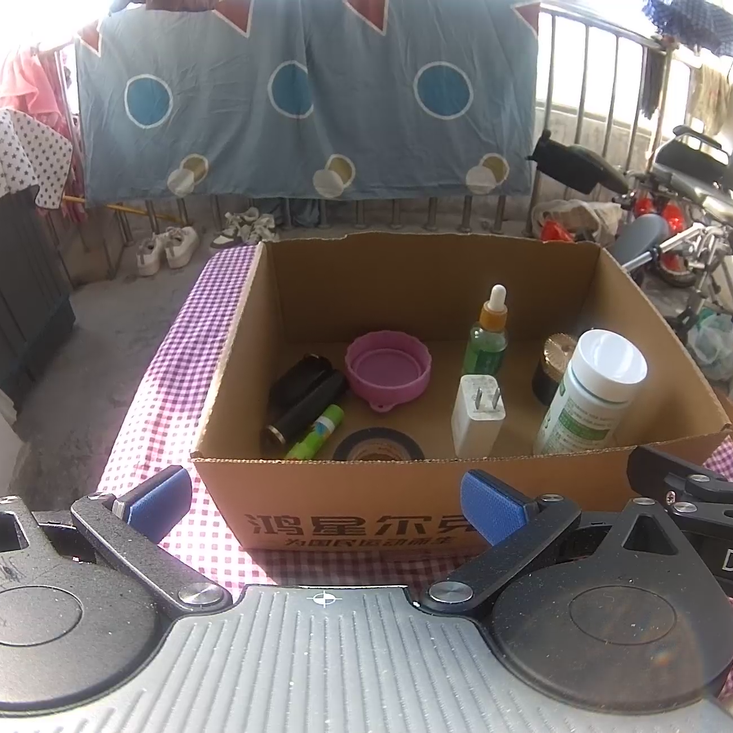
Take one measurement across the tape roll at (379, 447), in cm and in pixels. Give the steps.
Actual size ~ 5.4 cm
Edges: (338, 444), (418, 444)
Apparent size = 418 - 338 = 80 px
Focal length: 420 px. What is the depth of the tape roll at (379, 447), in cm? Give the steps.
Distance from the camera = focal length * actual size / apparent size = 420 * 5.4 / 80 = 28.4 cm
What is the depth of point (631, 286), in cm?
25.6
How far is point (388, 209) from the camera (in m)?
1.525
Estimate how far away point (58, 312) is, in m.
1.082
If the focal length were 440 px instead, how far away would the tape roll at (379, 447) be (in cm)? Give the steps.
Distance from the camera = focal length * actual size / apparent size = 440 * 5.4 / 80 = 29.7 cm
